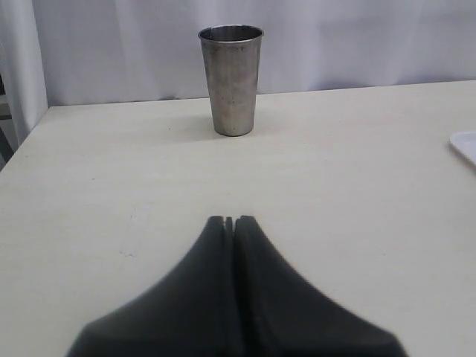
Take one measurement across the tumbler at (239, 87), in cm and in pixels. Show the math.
Physical span: about 15.8 cm
Opposite edges: (229, 25), (247, 133)
Span in the image = sqrt((247 - 229)^2 + (133 - 25)^2) = 109 px
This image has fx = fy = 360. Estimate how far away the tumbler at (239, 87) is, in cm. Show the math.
Distance = focal length * physical span / span in the image = 360 * 15.8 / 109 = 52.2 cm
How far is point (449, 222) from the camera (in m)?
0.381
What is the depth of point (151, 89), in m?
0.659
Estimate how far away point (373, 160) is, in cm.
48.3
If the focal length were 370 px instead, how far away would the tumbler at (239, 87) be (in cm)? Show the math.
Distance = focal length * physical span / span in the image = 370 * 15.8 / 109 = 53.6 cm
